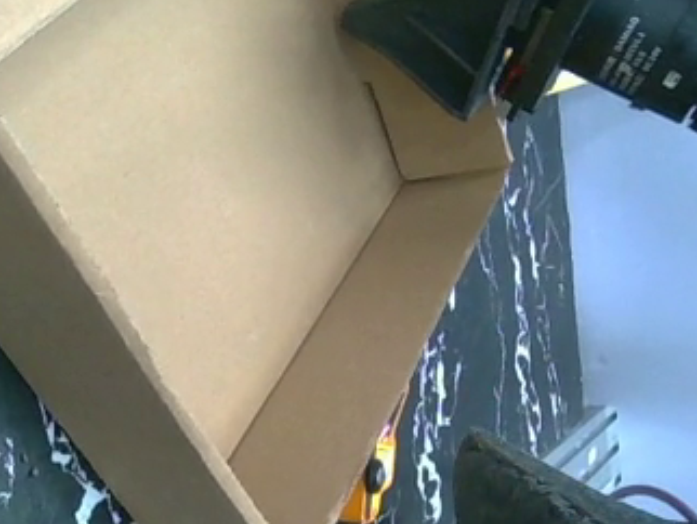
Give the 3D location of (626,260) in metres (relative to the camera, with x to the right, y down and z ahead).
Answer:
(0.225, 0.001, 0.744)

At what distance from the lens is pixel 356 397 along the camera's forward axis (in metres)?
0.342

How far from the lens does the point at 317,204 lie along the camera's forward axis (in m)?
0.407

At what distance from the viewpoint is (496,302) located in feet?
1.918

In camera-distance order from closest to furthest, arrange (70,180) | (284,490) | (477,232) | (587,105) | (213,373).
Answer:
(70,180)
(284,490)
(213,373)
(477,232)
(587,105)

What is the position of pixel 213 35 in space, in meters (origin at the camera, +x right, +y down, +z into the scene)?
(-0.056, -0.092, 0.350)

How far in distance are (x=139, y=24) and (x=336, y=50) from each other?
13.6cm

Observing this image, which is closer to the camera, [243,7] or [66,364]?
[66,364]

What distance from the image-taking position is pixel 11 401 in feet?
0.836

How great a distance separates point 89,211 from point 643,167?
0.547m

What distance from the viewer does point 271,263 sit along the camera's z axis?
37.3cm

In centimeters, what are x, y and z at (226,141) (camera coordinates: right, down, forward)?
(-5.1, -4.9, 35.2)

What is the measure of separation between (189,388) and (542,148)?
420mm

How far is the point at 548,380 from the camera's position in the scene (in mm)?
662

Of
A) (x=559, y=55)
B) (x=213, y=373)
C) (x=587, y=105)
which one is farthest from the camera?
(x=587, y=105)

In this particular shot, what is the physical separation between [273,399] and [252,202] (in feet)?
0.276

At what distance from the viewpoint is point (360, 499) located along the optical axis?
0.389 meters

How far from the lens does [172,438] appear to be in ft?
0.790

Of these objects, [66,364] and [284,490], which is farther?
[284,490]

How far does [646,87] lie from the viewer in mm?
363

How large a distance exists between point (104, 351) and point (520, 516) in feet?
0.463

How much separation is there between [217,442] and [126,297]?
7.5cm

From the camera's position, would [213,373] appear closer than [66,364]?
No
